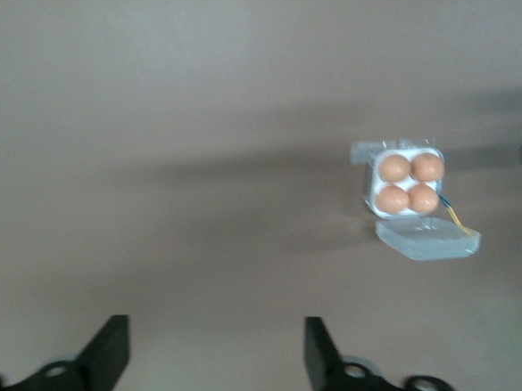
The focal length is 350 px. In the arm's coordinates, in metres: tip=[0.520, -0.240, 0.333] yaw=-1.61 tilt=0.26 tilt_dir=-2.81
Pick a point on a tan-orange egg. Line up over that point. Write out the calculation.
Tan-orange egg: at (392, 199)
Where the gripper would land: (207, 162)
Error right in the image ≈ 0.255 m
Error up in the image ≈ -0.054 m
Image right, in the arm's axes = (cos(yaw), sin(yaw)) = (cos(-1.61), sin(-1.61)) = (-0.039, -0.999)
Image up, in the arm's axes = (-sin(yaw), cos(yaw)) = (0.999, -0.039)
Move = error right * image right + error up * image up = 0.255 * (-0.039, -0.999) + (-0.054) * (0.999, -0.039) = (-0.064, -0.253) m
Target = tip + move = (0.520, -0.240) + (-0.064, -0.253) = (0.456, -0.493) m
Distance to move = sqrt((-0.064)^2 + (-0.253)^2) = 0.261 m
Lined up before moving (within 0.02 m)? 0.261 >= 0.02, so no
